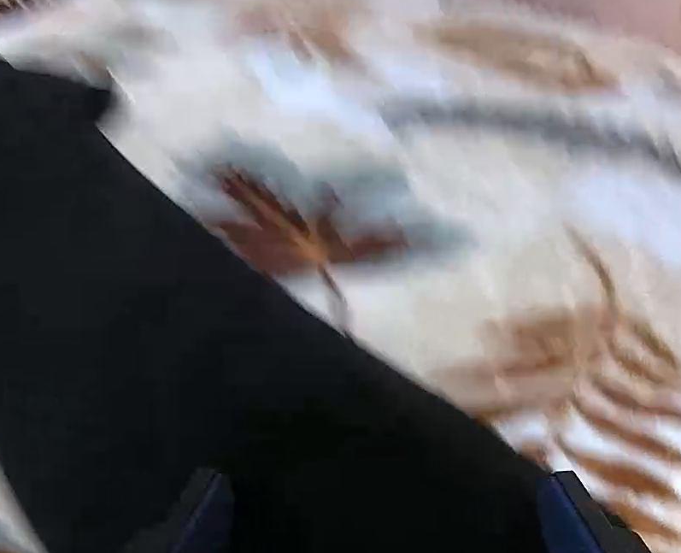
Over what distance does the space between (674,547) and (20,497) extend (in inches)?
8.96

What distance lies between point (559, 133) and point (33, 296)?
11.80 inches

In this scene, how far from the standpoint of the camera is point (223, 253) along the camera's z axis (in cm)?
20.1

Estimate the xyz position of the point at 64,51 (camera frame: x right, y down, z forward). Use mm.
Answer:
(-213, -177, 339)

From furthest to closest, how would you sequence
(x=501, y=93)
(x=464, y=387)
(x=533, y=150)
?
(x=501, y=93), (x=533, y=150), (x=464, y=387)

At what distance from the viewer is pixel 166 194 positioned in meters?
0.25

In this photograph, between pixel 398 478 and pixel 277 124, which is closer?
pixel 398 478

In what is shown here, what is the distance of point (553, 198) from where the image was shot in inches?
9.87

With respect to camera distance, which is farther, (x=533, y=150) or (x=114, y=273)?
(x=533, y=150)

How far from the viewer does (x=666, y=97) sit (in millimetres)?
368

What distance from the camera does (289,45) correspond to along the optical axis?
0.35m

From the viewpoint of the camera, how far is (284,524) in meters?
0.14

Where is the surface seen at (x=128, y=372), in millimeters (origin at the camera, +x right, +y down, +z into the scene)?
(-73, 31, 167)

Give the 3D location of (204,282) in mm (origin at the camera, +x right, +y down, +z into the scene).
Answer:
(-51, 2, 191)

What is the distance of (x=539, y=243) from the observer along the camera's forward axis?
8.70 inches

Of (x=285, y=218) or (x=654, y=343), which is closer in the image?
(x=654, y=343)

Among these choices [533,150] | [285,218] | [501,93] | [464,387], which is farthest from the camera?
[501,93]

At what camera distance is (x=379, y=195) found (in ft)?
0.82

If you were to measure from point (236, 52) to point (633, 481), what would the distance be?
0.35 m

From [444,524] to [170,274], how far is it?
13.2cm

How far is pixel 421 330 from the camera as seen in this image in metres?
0.19

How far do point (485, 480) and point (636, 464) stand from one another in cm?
6.5

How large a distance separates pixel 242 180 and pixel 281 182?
20 millimetres
